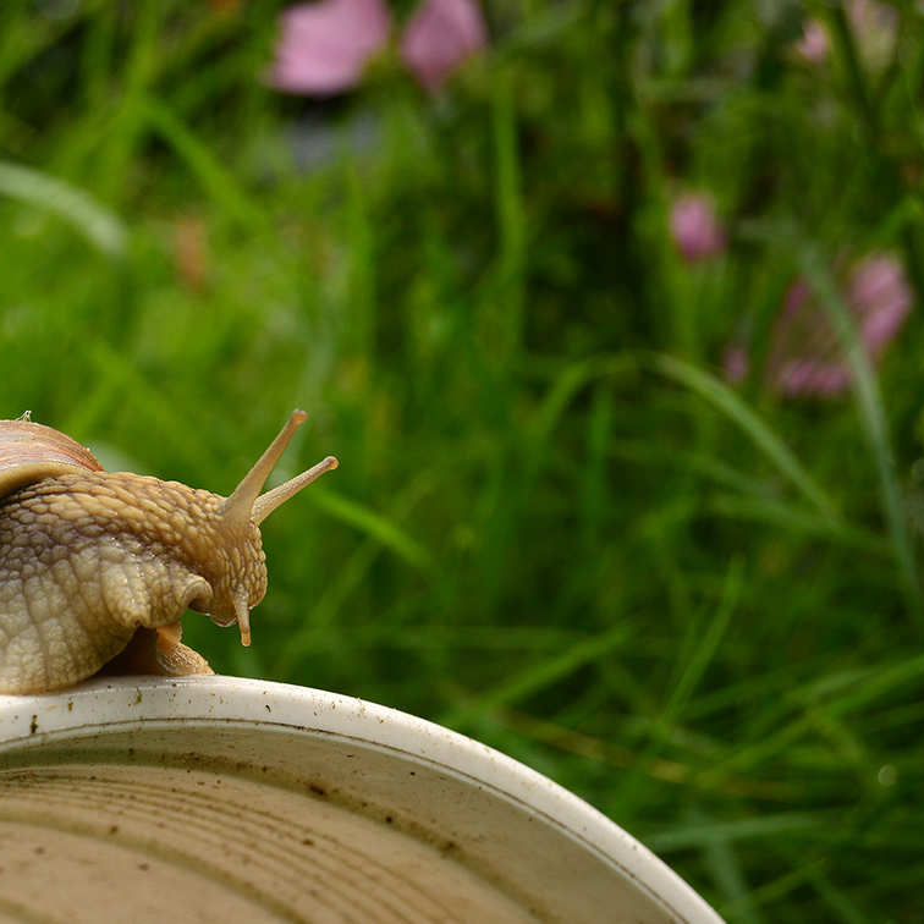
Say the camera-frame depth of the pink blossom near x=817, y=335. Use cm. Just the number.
45.4

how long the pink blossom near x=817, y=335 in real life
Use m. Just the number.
0.048

